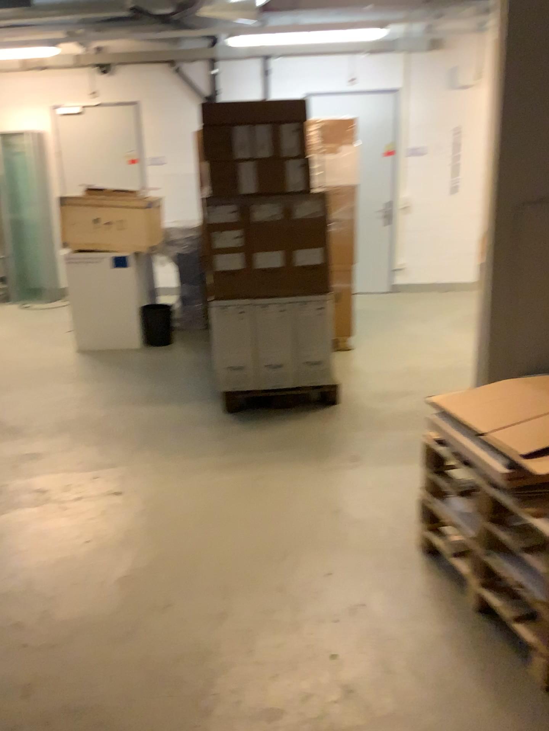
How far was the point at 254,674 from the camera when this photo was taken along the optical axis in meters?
1.94

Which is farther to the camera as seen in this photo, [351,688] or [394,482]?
[394,482]

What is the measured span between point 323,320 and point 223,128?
1305 mm

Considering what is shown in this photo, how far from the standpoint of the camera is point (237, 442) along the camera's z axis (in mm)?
3561

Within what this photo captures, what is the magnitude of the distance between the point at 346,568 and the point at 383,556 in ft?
0.56

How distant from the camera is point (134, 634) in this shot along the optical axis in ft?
6.96

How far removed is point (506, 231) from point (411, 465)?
1.28 meters

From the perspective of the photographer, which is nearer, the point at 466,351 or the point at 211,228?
the point at 211,228

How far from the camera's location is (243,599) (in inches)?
89.5

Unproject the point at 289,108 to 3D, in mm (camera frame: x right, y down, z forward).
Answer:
(90, -1453, 3545)

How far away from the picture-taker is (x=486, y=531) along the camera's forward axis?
2.16m

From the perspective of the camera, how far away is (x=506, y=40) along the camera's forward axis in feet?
9.12

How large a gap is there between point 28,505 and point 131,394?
1512mm

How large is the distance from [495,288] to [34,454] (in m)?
2.69

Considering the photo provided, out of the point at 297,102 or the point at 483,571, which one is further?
the point at 297,102

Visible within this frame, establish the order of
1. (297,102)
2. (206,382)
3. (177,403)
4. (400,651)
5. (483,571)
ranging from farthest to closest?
1. (206,382)
2. (177,403)
3. (297,102)
4. (483,571)
5. (400,651)

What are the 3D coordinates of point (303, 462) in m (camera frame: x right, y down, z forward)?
(0.16, 0.57, 3.30)

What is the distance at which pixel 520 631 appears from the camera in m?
1.97

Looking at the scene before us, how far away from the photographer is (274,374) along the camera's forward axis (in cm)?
396

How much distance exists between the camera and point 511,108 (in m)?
2.79

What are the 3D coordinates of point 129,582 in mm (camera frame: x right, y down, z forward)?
(-568, 886, 2391)

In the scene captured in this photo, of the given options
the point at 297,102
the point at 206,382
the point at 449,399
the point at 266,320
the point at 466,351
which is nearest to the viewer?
the point at 449,399

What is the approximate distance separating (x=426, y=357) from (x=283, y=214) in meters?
1.85
